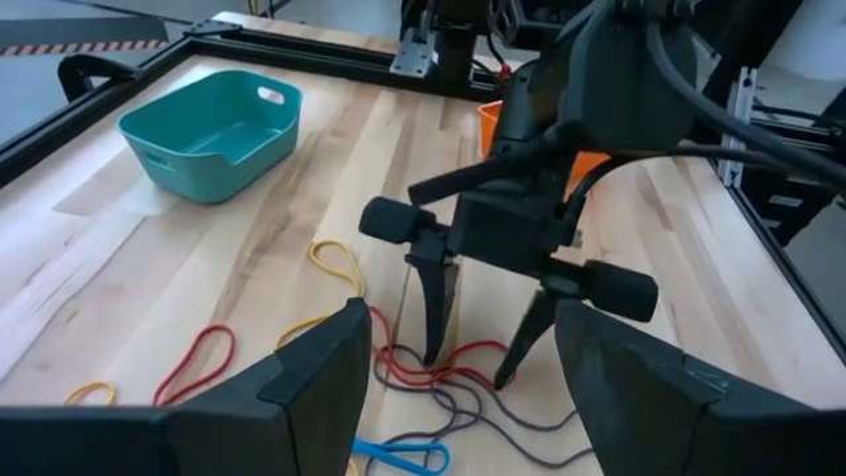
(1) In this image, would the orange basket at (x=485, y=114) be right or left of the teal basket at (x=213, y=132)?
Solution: right
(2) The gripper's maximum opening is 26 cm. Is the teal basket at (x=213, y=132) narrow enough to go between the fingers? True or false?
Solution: true
